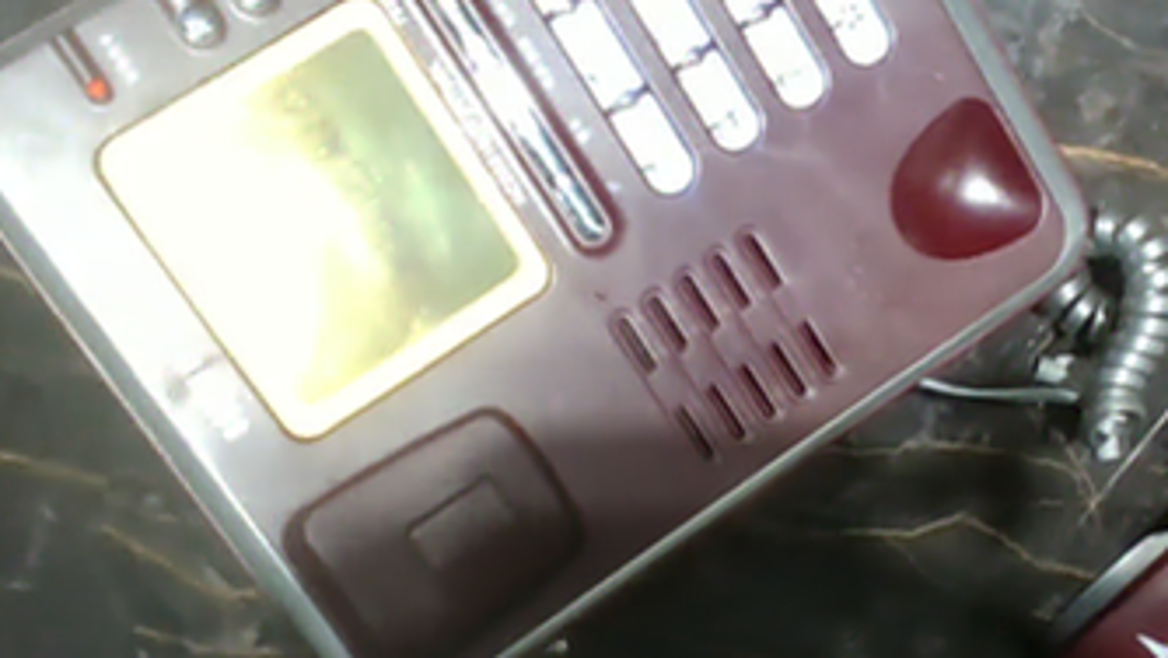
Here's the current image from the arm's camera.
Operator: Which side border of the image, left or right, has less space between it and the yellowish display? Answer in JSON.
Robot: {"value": "left"}
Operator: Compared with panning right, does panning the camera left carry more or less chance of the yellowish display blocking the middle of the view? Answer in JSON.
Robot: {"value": "more"}
